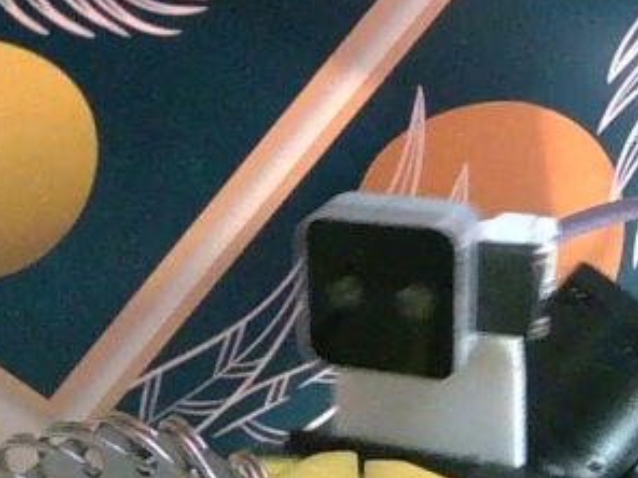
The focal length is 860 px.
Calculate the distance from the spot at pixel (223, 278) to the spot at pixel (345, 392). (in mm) 438 millimetres.
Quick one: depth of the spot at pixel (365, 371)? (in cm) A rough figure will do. 22 centimetres.
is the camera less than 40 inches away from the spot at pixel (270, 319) Yes.
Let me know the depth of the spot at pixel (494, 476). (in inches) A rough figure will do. 8 inches.
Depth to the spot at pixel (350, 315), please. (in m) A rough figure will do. 0.22 metres.
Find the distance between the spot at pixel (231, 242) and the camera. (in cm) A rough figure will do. 65 centimetres.
